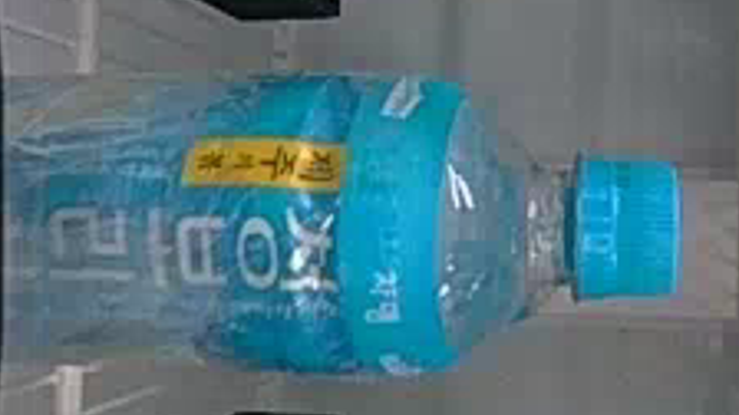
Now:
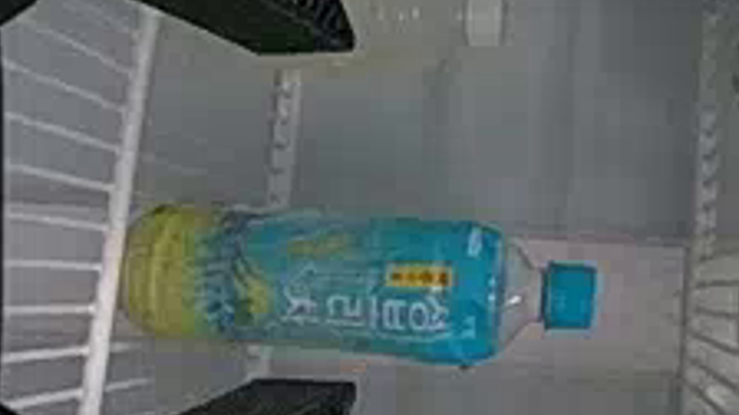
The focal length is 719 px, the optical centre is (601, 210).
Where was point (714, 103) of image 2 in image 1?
out of view
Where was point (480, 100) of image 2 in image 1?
[499, 20]
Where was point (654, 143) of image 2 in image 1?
[700, 60]
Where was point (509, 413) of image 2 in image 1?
[549, 367]
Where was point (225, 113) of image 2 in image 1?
[211, 47]
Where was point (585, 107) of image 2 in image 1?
[620, 22]
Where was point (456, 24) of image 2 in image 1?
out of view
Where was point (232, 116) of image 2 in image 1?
[220, 50]
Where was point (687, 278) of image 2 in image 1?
out of view
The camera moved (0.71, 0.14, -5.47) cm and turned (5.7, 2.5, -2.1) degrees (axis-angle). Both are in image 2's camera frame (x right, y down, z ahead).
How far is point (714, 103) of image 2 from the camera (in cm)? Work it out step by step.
Same point in image 1: out of view, so can't triangulate
Estimated depth ~ 47.8 cm
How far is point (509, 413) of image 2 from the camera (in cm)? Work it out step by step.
Same point in image 1: (549, 367)
Lens distortion: small
With the camera's turn undone = (549, 367) rotated by (-5.7, -2.5, 2.1) degrees = (508, 442)
Shift in y = 442 - 413 = 29 px
Pixels from centre = 442 - 210 = 232 px
Depth = (focal length * move down - pixels from centre * move ahead) / shift = (719 * 0.14 - 232 * (-5.47)) / 29 = (100.66 - (-1269.04)) / 29 = 1369.7 / 29 = 47.2 cm
